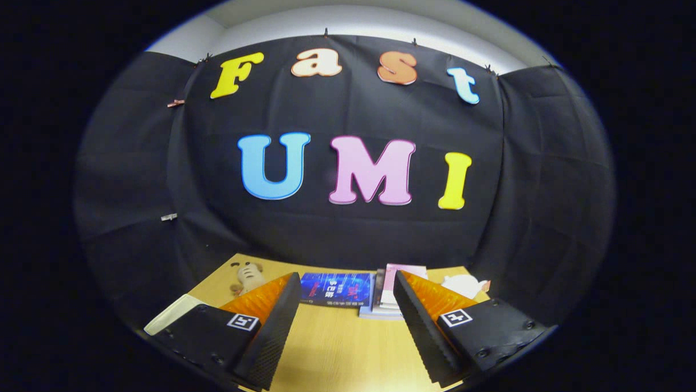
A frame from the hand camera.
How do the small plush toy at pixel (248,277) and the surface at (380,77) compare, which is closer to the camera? The small plush toy at pixel (248,277)
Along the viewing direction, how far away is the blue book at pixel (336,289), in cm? 56.2 cm
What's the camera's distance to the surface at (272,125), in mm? 761 mm
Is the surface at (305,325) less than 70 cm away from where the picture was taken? Yes
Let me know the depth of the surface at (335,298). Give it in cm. 51.1 cm
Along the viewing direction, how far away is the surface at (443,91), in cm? 71.0 cm
